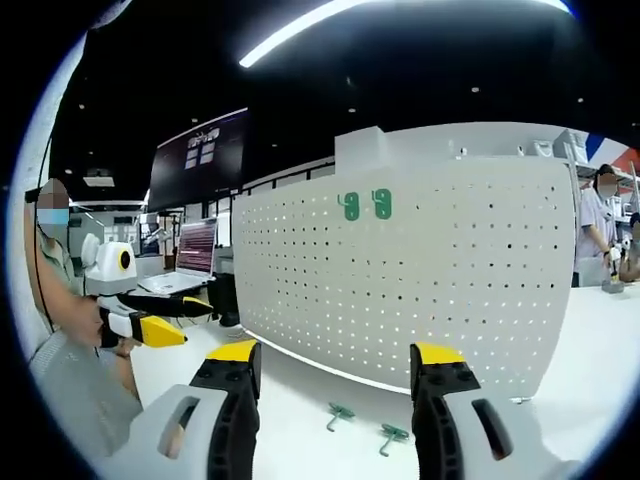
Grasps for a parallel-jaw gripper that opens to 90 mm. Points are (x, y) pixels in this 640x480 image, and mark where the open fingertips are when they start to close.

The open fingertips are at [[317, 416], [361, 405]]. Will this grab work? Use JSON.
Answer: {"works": true}

